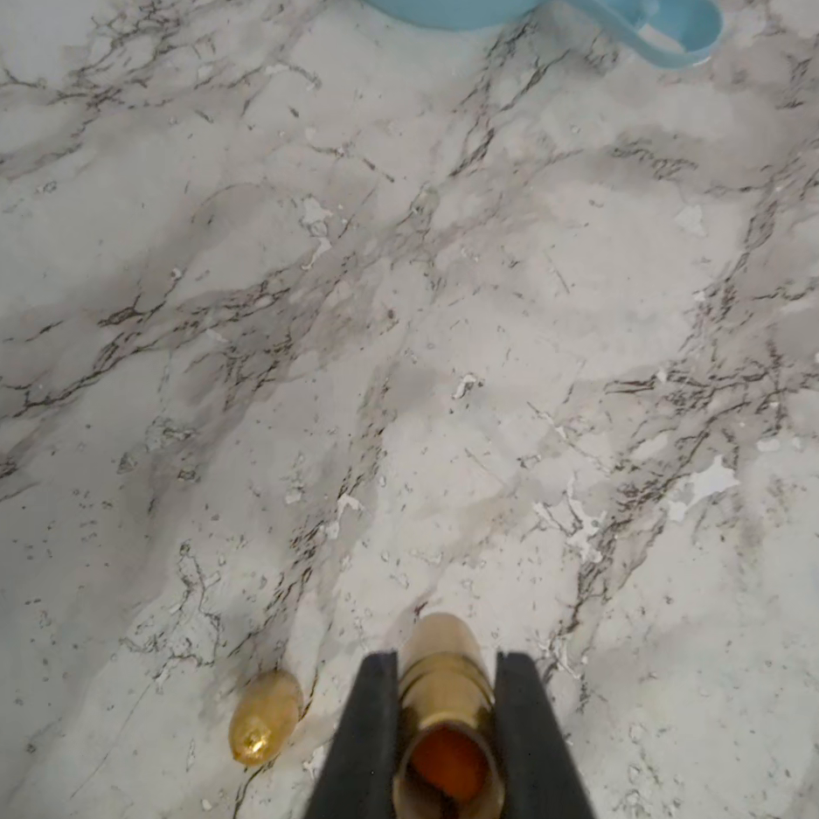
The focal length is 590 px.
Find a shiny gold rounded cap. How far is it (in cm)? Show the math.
Location: (271, 701)
Edges: (241, 763), (287, 672)
Apparent size = √((287 - 241)² + (763 - 672)²) = 102 px
Actual size ≈ 3.1 cm
Depth = focal length · actual size / apparent size = 590 · 3.1 / 102 = 17.9 cm
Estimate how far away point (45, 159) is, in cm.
23.5
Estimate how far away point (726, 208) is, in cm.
26.5
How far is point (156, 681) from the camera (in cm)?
19.4
